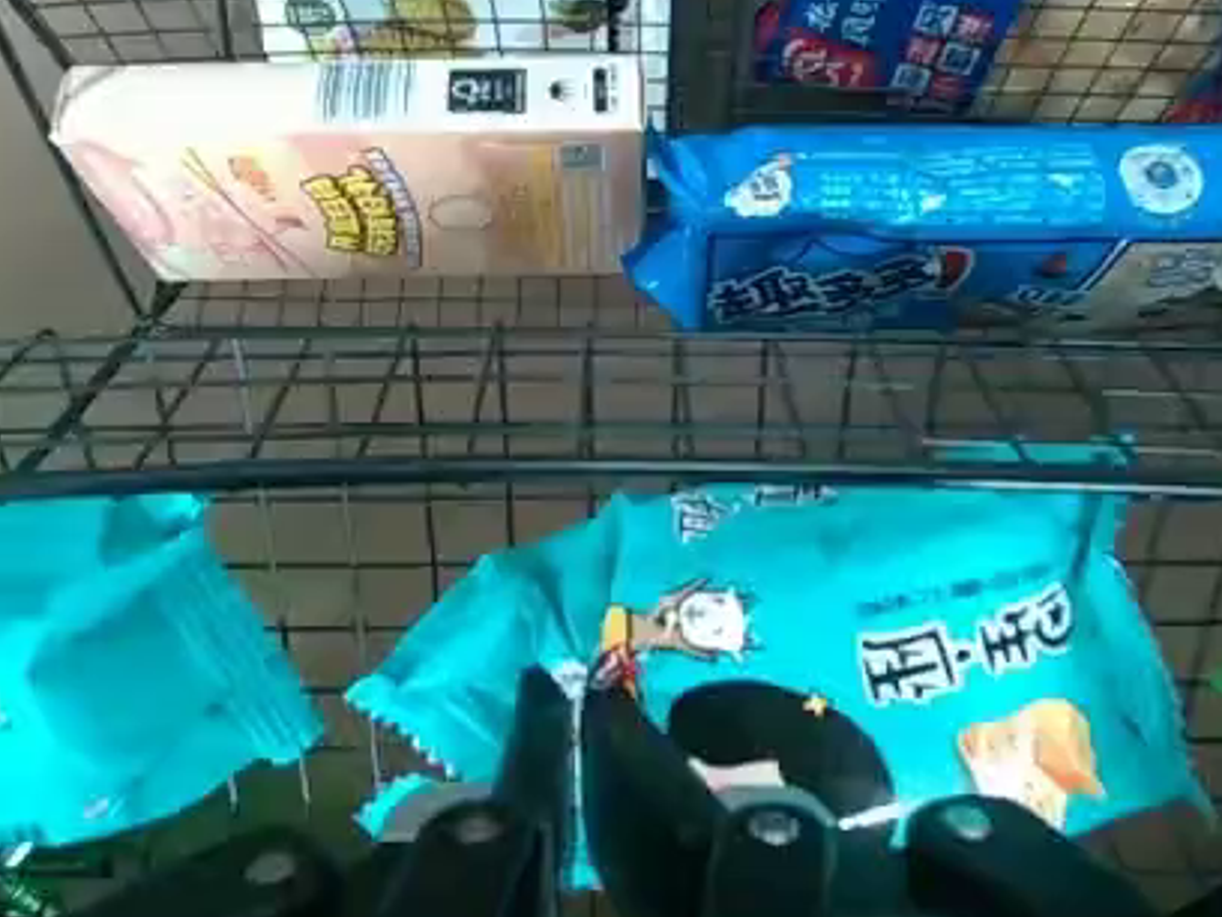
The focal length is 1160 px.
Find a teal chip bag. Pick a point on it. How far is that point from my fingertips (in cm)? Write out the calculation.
Where the fingertips would meet: at (599, 726), depth ≈ 15.6 cm
Teal chip bag: at (882, 651), depth ≈ 15.4 cm
Forward = object depth − fingertip depth = 15.4 − 15.6 = -0.2 cm
Right of the fingertips ≈ 3.8 cm
Down from the fingertips ≈ -1.1 cm
Total distance = √(forward² + right² + down²) = √((-0.2)² + 3.8² + (-1.1)²) = 4.0 cm
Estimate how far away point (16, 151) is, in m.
0.515
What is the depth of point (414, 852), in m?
0.103
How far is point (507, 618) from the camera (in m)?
0.156
